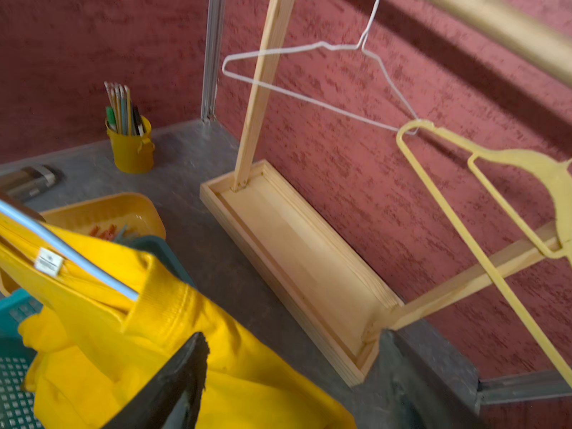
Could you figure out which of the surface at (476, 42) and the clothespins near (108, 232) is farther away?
The clothespins near (108, 232).

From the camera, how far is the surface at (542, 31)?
23 cm.

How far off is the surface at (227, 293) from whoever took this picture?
55 cm.

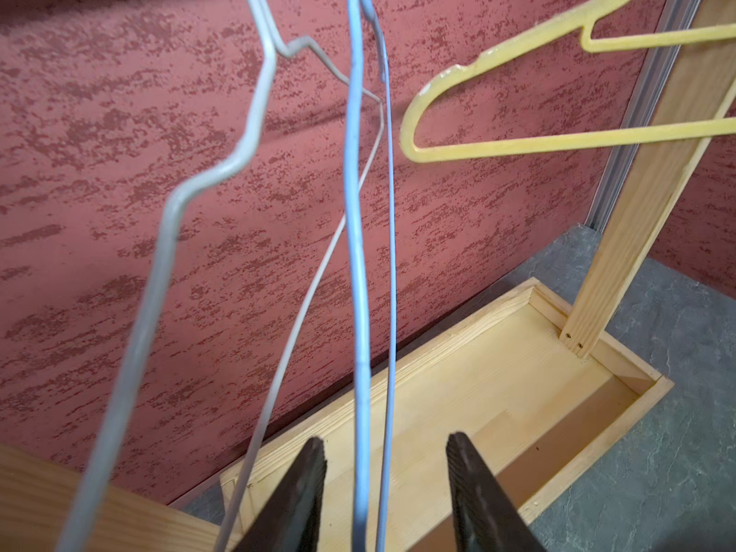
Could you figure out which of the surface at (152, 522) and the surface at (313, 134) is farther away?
The surface at (313, 134).

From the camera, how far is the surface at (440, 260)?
48 cm.

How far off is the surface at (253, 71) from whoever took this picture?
24 cm.

